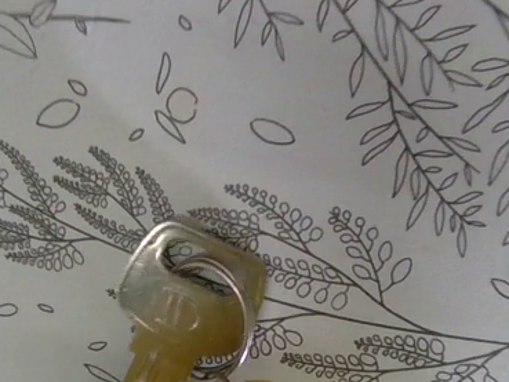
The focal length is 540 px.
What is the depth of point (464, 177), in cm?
8.8
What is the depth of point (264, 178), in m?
0.094
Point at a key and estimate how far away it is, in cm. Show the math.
Position in the image: (168, 308)
Edge pixels: (132, 322), (252, 334)
Span in the image = sqrt((252 - 132)^2 + (334 - 322)^2) = 121 px
Actual span: about 2.3 cm
Depth = focal length * actual span / span in the image = 540 * 2.3 / 121 = 10.3 cm
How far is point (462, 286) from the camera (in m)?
0.091
